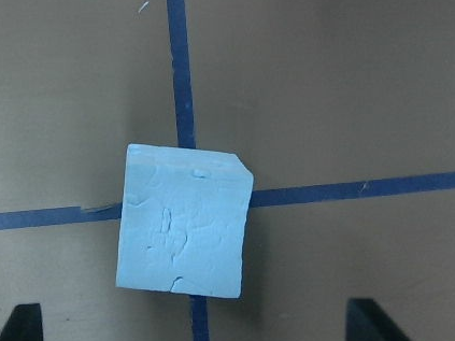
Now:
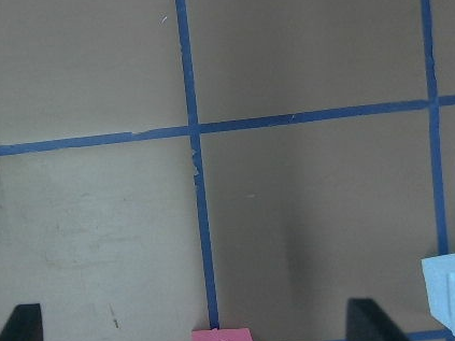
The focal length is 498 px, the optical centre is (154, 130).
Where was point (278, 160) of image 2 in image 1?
[332, 260]
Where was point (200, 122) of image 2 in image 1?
hidden
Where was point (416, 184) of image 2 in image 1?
out of view
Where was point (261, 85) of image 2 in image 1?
[313, 132]
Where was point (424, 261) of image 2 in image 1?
out of view
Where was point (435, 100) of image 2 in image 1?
out of view
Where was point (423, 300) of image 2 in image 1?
out of view
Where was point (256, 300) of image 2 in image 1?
out of view
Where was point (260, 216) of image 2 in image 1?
out of view
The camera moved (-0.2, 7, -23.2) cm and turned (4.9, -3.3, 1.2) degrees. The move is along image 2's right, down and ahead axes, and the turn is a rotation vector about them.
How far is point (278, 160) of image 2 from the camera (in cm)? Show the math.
Same point in image 1: (332, 260)
Lens distortion: small
Without the rotation = (332, 260) rotated by (-4.9, 3.3, -1.2) degrees = (374, 306)
Disparity in y = 306 - 160 = 146 px
Pixels from centre = 306 - 130 = 176 px
Depth = (focal length * move down - pixels from centre * move ahead) / disparity = (498 * 7 - 176 * (-23.2)) / 146 = (3486 - (-4083.2)) / 146 = 7569.2 / 146 = 51.8 cm
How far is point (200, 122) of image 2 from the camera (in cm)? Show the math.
Same point in image 1: hidden, so can't triangulate
Depth by eye: about 52.3 cm
